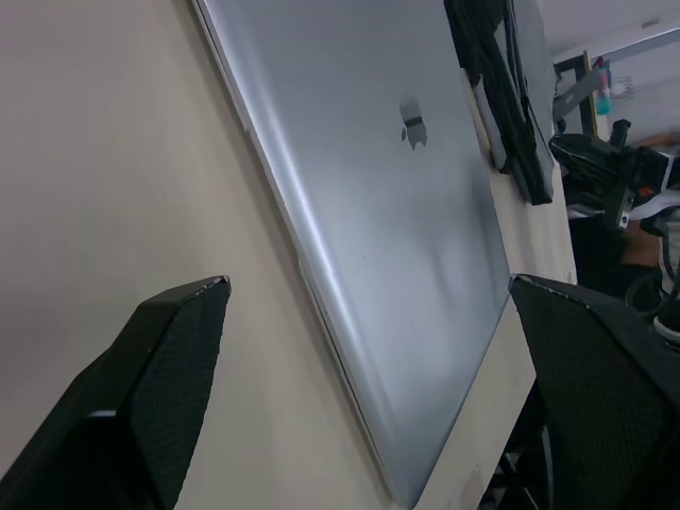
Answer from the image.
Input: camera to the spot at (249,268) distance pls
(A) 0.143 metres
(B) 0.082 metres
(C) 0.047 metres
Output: (A)
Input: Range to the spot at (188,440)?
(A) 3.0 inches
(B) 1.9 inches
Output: (A)
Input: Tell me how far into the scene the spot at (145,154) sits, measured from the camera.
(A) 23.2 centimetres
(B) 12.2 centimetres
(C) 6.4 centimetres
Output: (B)
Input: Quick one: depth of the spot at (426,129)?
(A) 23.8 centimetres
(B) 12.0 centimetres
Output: (A)
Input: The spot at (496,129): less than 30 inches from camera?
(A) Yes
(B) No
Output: (A)
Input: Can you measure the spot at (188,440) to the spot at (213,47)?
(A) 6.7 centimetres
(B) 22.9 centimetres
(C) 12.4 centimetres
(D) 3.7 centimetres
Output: (C)
